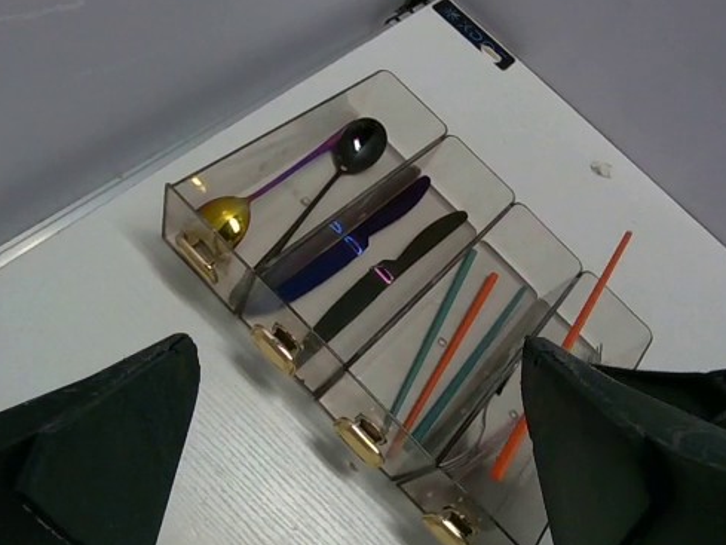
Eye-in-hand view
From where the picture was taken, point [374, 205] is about 495 millimeters away.
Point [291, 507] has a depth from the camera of 364 millimeters.
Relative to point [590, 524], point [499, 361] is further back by 370 millimeters.
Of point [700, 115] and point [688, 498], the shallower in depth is point [688, 498].
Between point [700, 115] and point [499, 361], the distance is 356 millimeters.
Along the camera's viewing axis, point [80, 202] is 423 millimeters out.
